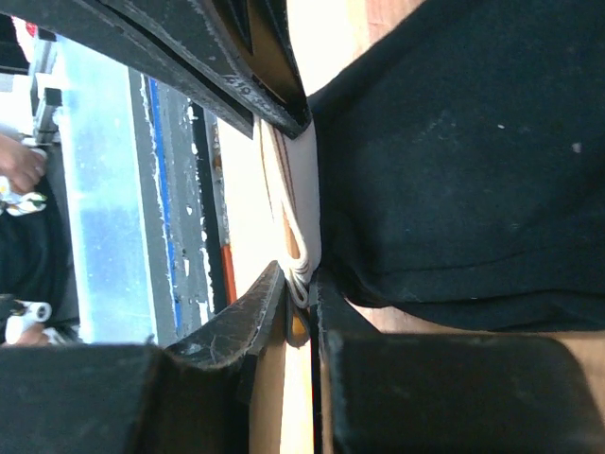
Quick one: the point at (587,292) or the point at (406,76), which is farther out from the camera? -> point at (406,76)
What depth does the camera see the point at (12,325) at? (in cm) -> 76.8
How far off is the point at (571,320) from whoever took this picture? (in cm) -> 9.3
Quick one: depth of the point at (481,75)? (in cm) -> 10.1
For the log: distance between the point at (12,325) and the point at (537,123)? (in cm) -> 92.3
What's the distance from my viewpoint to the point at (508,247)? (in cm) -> 9.9
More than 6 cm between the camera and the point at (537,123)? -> Yes
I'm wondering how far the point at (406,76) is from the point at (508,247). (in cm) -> 5.8
